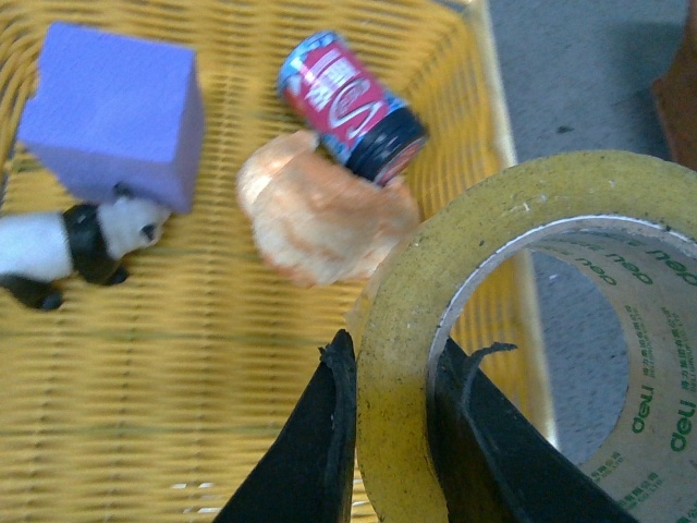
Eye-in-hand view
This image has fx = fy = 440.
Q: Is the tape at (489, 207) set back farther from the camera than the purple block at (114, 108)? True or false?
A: false
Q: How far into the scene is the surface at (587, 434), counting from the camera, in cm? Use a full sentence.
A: From where the picture was taken, the surface at (587, 434) is about 25.4 centimetres away.
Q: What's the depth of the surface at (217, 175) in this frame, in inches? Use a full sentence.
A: The distance between the lens and the surface at (217, 175) is 9.5 inches.
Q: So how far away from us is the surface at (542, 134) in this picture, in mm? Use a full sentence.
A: The camera sees the surface at (542, 134) at a depth of 307 millimetres.
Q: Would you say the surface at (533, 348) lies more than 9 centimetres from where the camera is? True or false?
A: true
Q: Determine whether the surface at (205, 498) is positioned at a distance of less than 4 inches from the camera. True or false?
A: false
